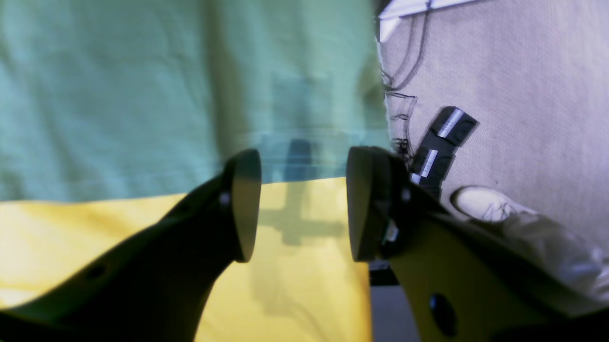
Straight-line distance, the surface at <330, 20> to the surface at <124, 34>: 12.7cm.
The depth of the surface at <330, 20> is 15.7cm.
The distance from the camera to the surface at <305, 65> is 16.0cm.
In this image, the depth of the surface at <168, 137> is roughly 17.5cm.
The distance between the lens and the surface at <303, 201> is 18.8cm.
